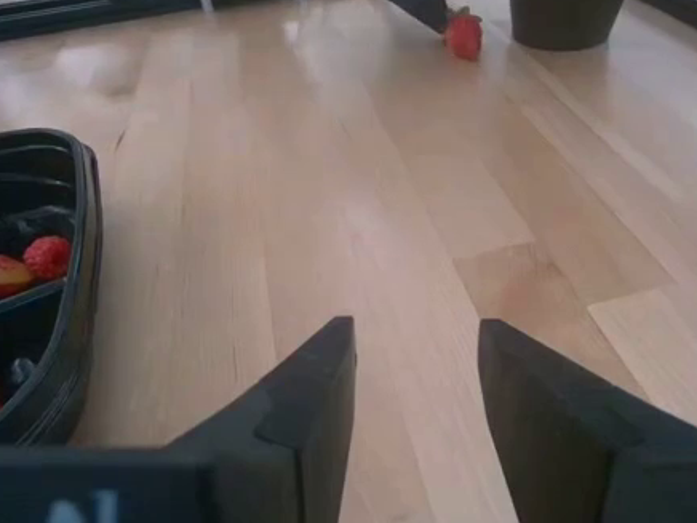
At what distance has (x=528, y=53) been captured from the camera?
42.0 cm

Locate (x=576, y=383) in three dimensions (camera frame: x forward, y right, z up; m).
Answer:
(0.074, 0.033, -0.018)

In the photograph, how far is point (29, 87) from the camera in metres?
0.489

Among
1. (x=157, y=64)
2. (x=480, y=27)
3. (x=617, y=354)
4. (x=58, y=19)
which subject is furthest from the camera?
(x=58, y=19)

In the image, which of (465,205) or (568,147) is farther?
(568,147)

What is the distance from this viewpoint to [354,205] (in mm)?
302

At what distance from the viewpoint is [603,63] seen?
39.4 cm

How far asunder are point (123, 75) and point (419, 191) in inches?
13.00

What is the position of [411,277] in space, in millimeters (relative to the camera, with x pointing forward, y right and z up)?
(255, 31, -8)

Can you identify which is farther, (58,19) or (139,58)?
(58,19)

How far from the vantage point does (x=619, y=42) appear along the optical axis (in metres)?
0.416

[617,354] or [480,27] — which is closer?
[617,354]

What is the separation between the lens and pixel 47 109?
1.475ft

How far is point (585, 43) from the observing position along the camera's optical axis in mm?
412

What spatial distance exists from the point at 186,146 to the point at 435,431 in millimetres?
275

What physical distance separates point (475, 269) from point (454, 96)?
0.594 ft

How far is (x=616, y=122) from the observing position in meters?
0.332

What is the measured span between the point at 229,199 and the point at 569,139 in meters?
0.218

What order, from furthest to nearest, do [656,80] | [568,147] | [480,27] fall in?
1. [480,27]
2. [656,80]
3. [568,147]

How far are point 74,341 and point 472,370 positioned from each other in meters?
0.153

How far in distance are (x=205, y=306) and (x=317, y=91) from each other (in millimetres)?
225

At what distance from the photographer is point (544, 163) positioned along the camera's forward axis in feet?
1.012

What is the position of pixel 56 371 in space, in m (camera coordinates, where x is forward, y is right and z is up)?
(0.180, -0.099, -0.038)
